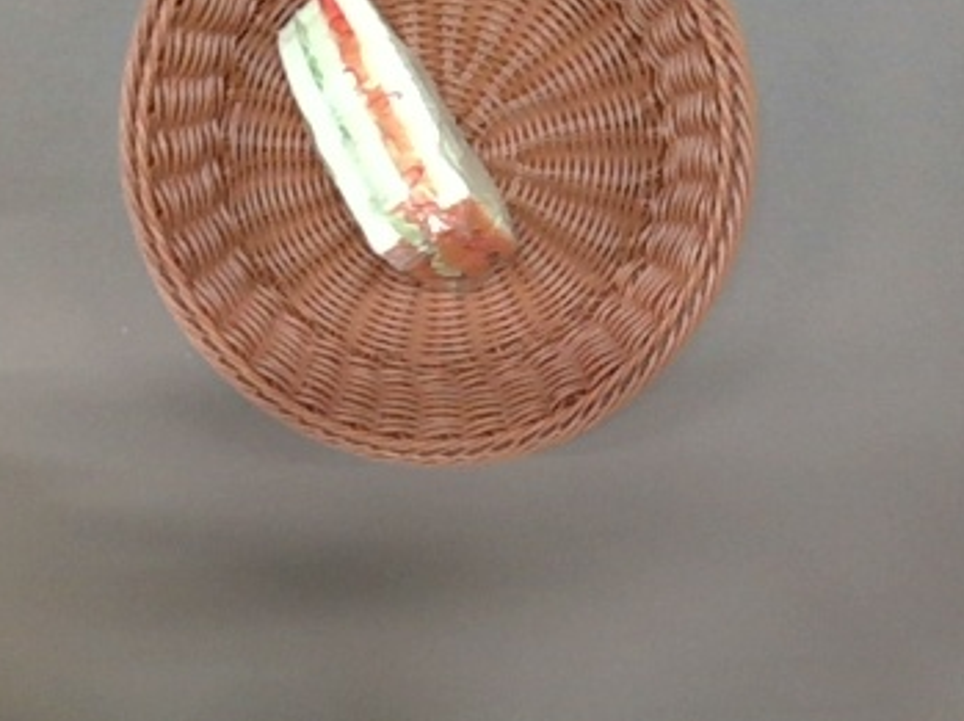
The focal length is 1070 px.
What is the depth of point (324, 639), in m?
0.646
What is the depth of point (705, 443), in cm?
59.5
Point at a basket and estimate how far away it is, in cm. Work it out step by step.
Pixel: (562, 12)
Opposite edges: (122, 149), (752, 149)
Size in the image = 752 - 122 = 630 px
True size ≈ 29.1 cm
Distance from the camera = focal length · true size / size in the image = 1070 · 29.1 / 630 = 49.4 cm
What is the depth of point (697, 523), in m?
0.612
